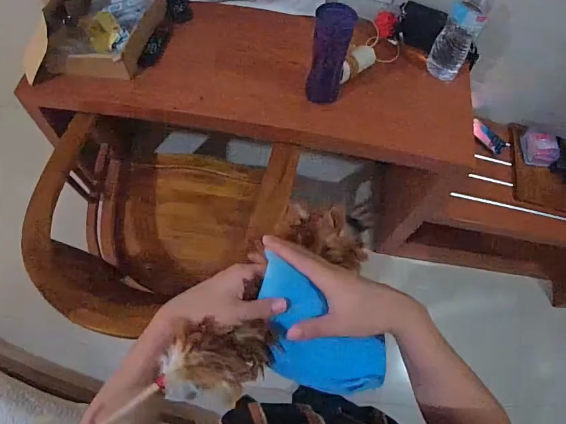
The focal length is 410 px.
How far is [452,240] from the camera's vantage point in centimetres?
118.4

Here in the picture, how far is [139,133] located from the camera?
1.154 m

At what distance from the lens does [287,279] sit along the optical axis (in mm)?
413

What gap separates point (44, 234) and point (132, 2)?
1.917 feet

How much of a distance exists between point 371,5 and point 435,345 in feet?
2.740

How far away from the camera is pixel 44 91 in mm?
892

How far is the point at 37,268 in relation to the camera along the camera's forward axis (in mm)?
666

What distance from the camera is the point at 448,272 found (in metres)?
1.395

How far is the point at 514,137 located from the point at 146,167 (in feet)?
3.748

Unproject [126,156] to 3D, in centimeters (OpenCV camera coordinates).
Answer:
(-45.8, -16.0, 112.5)

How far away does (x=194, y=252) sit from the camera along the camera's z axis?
3.585 ft

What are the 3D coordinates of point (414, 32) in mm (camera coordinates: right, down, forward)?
(324, -453, 918)

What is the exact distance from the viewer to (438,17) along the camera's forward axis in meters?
0.883

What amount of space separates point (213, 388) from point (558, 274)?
1.332 m

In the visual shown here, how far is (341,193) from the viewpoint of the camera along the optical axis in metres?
1.476

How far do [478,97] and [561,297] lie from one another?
32.70 inches

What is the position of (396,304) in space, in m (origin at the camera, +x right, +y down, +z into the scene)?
(0.116, 0.095, 0.400)
